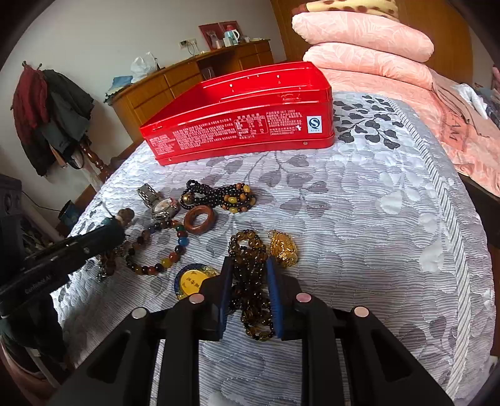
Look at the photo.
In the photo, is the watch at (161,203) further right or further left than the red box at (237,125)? left
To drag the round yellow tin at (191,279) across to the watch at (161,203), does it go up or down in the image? up
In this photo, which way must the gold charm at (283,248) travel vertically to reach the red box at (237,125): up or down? up
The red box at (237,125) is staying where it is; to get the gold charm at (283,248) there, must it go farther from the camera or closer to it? farther
